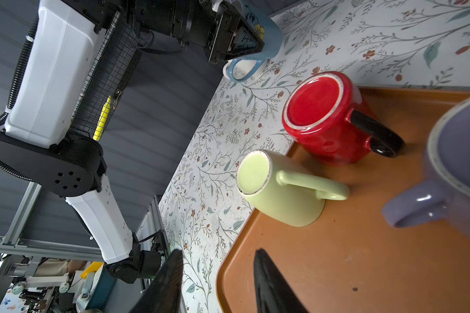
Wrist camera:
On which side of the blue mug at (269,32) do the gripper's jaws appear in the photo, left or right? Answer: left
In this wrist-camera image, is the blue mug at (269,32) farther from the camera than the red mug at (330,120) or closer to it? Answer: farther
Picture-wise, does getting the red mug at (330,120) to the blue mug at (269,32) require moving it down or up? Answer: up
Would you say my fingertips are to the right of the red mug at (330,120)? Answer yes or no. Answer: no
